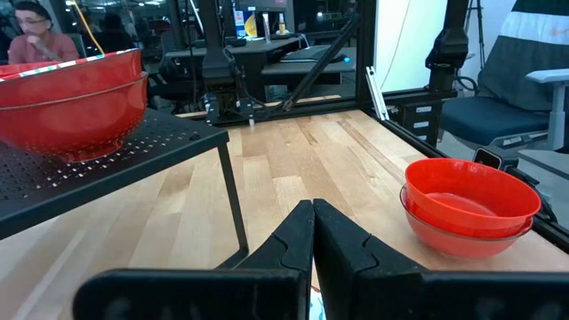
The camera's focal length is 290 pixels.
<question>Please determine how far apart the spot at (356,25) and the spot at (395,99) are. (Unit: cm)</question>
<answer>22.9</answer>
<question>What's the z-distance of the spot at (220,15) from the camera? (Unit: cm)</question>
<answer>64.9</answer>
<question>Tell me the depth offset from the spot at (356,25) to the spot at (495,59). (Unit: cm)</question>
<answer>107.5</answer>
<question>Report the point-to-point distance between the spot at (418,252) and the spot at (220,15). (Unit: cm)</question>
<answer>62.3</answer>
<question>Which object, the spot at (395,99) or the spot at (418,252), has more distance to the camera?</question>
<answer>spot at (395,99)</answer>
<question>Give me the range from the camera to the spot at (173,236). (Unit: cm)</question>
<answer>36.7</answer>
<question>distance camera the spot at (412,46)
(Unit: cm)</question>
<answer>313.1</answer>
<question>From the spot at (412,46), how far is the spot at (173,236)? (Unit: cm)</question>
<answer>344.2</answer>
